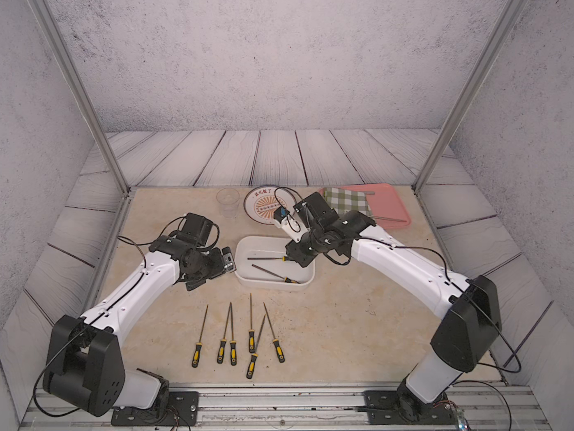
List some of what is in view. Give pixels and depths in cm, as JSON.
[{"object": "clear plastic cup", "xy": [227, 199], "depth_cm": 114.9}, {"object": "aluminium front rail", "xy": [301, 409], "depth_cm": 75.9}, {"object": "leftmost yellow-black file", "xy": [197, 357], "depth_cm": 82.2}]
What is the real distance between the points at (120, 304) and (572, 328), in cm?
91.8
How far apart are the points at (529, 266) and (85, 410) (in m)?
0.987
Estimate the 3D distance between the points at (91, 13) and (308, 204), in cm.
74.9
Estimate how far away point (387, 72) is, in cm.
93.3
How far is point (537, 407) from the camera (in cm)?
75.6
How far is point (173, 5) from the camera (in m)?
0.798
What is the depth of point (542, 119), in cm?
73.0
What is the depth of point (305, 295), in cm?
94.0
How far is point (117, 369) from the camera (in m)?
0.440
